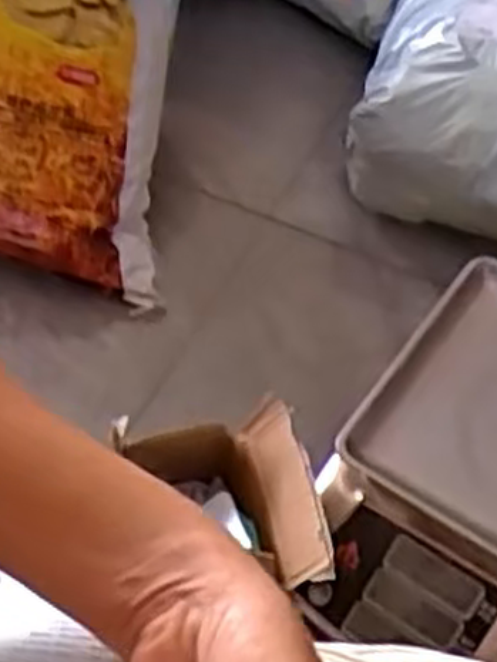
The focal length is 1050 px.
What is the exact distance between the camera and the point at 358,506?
2.740 ft

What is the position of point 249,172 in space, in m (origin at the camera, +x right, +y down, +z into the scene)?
(0.001, -0.171, 1.137)

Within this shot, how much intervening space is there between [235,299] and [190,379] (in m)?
0.119

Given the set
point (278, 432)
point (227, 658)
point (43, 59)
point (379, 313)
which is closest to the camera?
point (227, 658)

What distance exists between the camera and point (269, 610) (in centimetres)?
35.3

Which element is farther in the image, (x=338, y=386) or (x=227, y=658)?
(x=338, y=386)

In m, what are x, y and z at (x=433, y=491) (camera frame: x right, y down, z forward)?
(0.135, 0.118, 0.801)

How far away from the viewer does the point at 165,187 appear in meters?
1.126

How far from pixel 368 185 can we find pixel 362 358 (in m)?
0.186

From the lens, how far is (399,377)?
2.777 feet

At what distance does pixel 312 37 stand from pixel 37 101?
43.9 cm

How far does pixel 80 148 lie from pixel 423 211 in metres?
0.340

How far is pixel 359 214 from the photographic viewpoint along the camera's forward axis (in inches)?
43.36

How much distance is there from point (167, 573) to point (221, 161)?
818 mm

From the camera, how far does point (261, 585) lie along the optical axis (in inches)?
14.24

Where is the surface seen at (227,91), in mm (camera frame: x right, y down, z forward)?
(-24, -270, 1179)

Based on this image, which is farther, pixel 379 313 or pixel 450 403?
pixel 379 313

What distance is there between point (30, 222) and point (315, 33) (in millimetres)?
476

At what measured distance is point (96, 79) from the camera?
3.133 ft

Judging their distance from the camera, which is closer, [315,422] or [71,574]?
[71,574]

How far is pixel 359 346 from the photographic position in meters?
1.020

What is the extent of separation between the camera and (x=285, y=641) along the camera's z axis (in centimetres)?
34.4

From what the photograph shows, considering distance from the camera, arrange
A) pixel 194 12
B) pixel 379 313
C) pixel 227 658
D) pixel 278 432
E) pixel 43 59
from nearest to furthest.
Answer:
pixel 227 658 < pixel 278 432 < pixel 43 59 < pixel 379 313 < pixel 194 12
